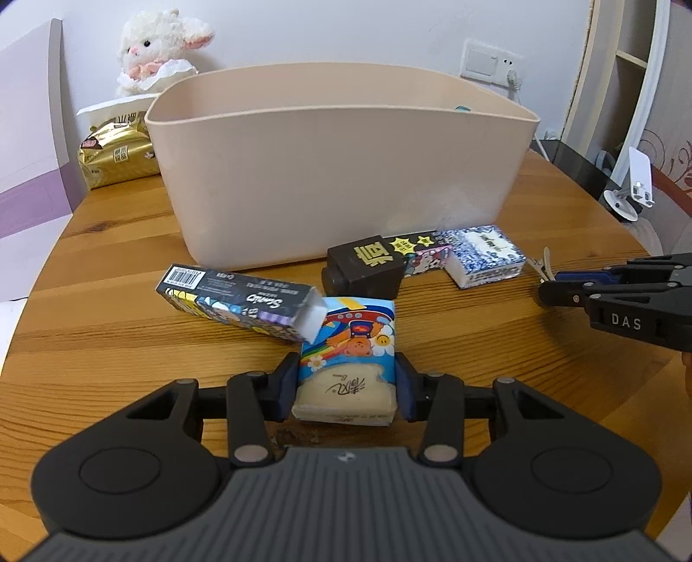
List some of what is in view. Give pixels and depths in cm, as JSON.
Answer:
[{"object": "cartoon tissue pack", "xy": [348, 354], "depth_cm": 14.5}, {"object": "long dark carton", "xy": [242, 303], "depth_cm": 16.3}]

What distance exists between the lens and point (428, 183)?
20.5cm

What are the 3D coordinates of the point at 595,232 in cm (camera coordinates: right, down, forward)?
(31.7, -6.5, 32.2)

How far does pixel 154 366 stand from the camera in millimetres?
168

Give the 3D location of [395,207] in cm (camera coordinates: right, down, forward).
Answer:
(3.2, -5.1, 21.3)

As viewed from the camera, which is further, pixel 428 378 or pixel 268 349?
pixel 268 349

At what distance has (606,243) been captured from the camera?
30.8 centimetres

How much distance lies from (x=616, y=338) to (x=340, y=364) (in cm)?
24.2

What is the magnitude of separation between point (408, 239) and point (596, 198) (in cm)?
55.2

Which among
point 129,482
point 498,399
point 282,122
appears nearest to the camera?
point 129,482

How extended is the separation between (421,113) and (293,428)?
0.603 feet

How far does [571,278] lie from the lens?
201mm

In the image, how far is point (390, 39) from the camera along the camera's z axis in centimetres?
47.7

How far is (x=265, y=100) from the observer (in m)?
0.299

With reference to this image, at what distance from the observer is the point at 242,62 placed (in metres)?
0.450

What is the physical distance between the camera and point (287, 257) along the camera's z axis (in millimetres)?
222

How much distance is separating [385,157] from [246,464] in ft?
0.556
